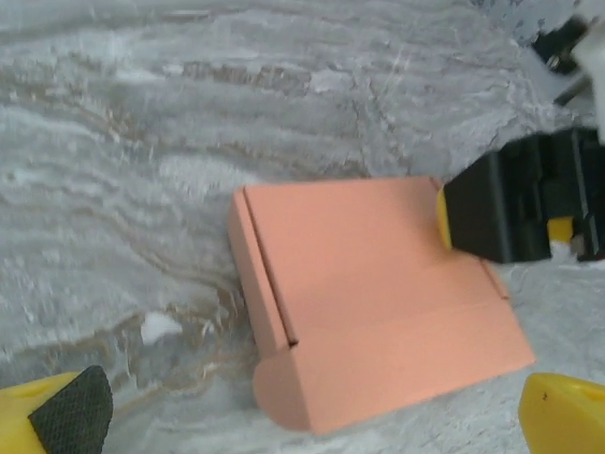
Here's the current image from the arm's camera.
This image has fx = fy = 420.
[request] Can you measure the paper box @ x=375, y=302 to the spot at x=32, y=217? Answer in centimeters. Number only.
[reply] 20.8
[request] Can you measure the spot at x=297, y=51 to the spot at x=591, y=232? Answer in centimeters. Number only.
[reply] 33.4
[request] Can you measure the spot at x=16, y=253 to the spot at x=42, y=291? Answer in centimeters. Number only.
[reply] 2.9
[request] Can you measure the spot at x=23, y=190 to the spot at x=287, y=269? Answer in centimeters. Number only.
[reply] 17.6
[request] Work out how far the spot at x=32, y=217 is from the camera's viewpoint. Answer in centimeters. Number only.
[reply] 25.2
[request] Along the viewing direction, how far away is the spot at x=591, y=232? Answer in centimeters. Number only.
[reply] 19.1
